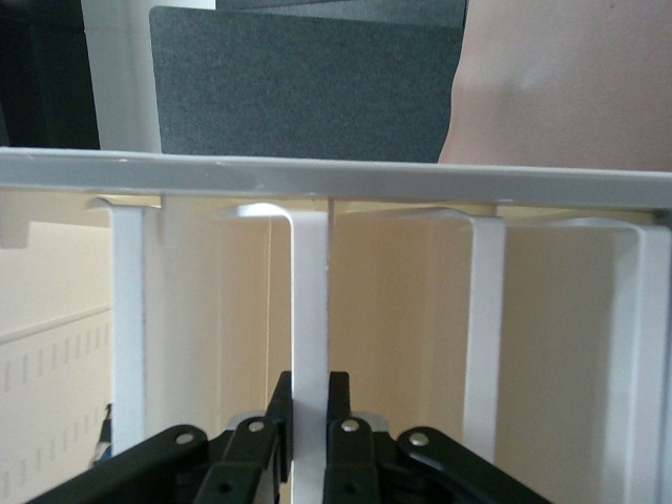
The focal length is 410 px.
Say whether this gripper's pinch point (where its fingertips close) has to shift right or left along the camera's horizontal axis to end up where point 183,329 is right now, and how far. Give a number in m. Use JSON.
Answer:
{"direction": "left", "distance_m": 0.060}

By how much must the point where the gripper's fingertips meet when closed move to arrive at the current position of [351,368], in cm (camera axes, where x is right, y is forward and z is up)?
(1.8, 10.1, -1.0)

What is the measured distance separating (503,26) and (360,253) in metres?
0.280

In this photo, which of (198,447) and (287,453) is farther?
(287,453)

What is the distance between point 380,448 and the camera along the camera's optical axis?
11.5 cm

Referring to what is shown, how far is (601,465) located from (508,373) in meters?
0.075

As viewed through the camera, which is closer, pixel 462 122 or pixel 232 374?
pixel 232 374

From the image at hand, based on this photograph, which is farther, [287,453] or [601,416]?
[601,416]

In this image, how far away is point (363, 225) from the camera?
0.234 m

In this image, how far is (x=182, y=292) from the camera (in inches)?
7.13

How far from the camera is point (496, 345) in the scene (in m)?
0.154

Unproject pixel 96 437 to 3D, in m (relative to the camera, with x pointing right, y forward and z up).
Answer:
(-0.148, 0.246, -0.110)

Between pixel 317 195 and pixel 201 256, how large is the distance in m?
0.087

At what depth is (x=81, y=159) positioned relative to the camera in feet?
0.451

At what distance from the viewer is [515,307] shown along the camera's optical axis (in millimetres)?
232

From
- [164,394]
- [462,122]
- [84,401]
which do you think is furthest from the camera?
[462,122]

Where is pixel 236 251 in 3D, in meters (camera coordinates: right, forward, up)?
(-0.063, 0.251, 0.003)

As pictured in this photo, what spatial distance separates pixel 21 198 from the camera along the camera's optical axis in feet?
0.530

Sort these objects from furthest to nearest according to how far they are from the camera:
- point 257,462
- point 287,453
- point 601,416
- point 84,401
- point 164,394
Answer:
point 84,401, point 601,416, point 164,394, point 287,453, point 257,462

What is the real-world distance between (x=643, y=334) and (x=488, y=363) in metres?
0.066

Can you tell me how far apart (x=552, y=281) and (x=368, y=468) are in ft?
0.542

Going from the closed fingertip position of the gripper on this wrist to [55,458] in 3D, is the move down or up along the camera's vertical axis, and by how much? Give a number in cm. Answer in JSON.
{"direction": "down", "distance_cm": 4.3}

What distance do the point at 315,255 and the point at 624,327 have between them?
13.6 centimetres

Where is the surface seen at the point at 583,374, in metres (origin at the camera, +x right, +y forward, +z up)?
(0.121, 0.200, -0.058)

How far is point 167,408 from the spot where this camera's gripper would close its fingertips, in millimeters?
62

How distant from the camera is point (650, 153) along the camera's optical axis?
0.194 meters

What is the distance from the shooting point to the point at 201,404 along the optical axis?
0.206m
